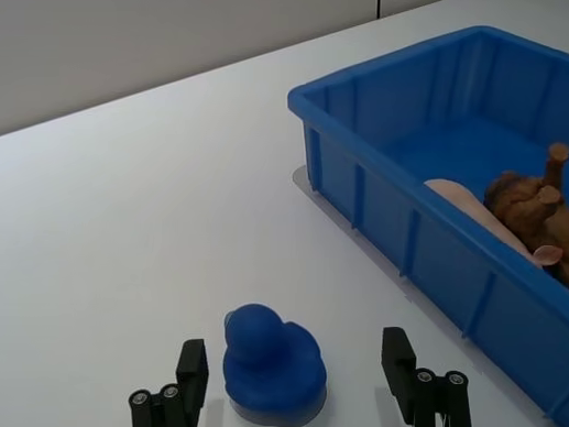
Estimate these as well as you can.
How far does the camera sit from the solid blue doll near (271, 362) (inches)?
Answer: About 6.9 inches from the camera.
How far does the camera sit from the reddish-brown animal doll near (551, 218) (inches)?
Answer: About 8.3 inches from the camera.
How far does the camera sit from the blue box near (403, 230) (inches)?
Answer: About 8.9 inches from the camera.
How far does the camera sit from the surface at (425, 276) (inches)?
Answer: About 9.1 inches from the camera.
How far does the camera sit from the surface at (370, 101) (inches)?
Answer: About 11.7 inches from the camera.
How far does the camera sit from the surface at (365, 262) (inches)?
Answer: About 10.4 inches from the camera.
